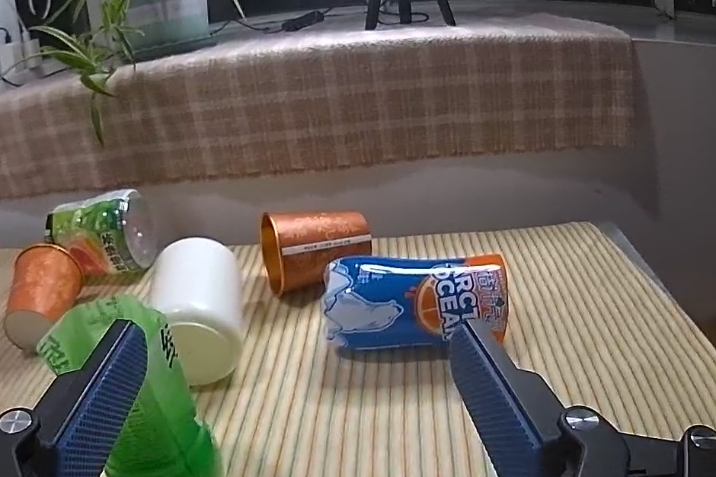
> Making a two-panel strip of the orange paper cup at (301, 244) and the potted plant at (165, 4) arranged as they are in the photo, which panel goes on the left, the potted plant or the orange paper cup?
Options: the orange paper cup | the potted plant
the potted plant
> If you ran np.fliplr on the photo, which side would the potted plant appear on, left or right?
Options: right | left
right
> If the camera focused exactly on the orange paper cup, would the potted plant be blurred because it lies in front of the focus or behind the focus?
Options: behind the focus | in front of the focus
behind the focus
